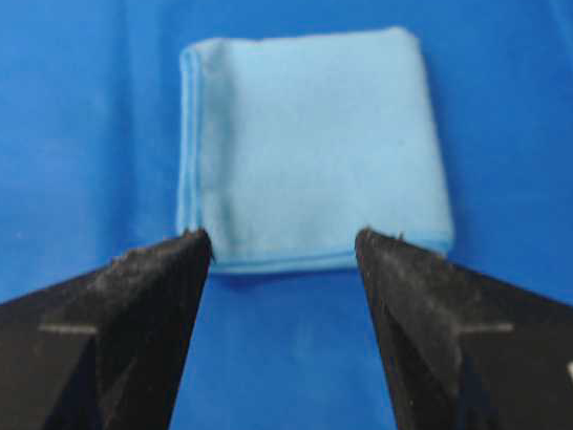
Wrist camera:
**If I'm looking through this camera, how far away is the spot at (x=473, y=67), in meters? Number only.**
0.419

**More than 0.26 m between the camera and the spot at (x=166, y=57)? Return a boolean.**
true

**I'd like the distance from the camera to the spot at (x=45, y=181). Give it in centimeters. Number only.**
38.3

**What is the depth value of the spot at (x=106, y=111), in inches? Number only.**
15.9

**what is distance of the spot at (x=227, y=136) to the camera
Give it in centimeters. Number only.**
38.9

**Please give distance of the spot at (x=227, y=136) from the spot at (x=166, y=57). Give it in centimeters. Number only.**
7.6

